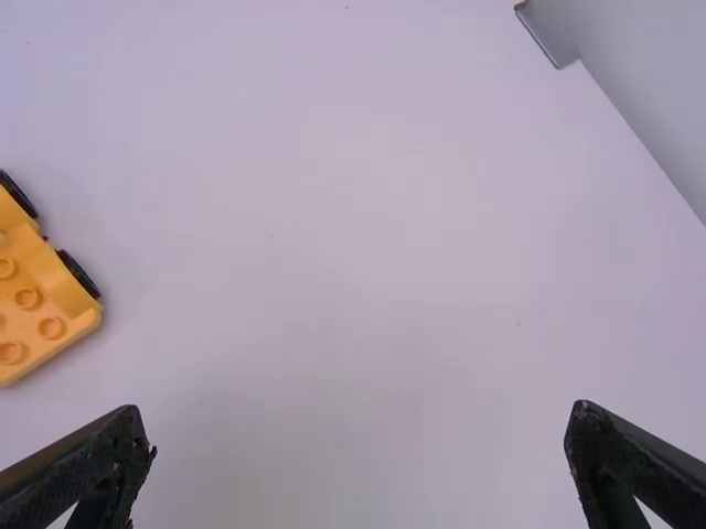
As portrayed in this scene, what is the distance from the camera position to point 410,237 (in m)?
0.263

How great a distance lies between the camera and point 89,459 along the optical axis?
2.98 inches

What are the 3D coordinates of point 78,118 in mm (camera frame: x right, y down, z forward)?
(-144, -79, 224)

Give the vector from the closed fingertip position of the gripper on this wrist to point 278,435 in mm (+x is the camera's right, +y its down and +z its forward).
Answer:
(-38, 47, 117)

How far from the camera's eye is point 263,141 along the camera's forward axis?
0.824 feet

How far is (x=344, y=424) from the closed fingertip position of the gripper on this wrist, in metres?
0.135

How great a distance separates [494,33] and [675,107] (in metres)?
0.156

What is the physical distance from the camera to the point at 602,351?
283 millimetres

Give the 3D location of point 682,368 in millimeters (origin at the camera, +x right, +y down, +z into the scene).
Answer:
(229, 69, 299)

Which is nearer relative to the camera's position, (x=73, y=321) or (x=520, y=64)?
(x=73, y=321)

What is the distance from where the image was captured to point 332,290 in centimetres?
23.9

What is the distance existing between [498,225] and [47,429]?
26.7 cm

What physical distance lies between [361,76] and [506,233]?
141mm

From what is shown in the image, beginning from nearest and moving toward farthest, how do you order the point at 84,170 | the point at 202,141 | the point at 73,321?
the point at 73,321
the point at 84,170
the point at 202,141

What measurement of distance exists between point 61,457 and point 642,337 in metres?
0.336

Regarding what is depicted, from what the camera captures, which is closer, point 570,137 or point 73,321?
point 73,321

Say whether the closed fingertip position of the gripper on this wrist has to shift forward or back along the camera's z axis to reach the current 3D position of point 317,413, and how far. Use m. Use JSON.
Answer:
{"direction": "forward", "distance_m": 0.125}

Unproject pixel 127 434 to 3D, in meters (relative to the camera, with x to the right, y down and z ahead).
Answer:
(-0.047, 0.034, 0.088)

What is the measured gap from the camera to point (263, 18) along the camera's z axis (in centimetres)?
27.4

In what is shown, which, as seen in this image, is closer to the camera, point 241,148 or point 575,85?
point 241,148

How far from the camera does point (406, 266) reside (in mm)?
257

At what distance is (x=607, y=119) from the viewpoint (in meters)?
0.347

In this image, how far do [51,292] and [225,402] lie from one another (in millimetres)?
89

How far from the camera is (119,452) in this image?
85 mm

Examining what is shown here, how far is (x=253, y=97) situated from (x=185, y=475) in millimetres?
207

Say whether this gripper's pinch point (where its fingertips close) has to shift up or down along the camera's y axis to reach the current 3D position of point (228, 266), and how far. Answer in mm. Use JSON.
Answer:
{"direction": "up", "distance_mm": 37}

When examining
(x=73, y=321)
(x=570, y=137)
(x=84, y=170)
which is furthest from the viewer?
(x=570, y=137)
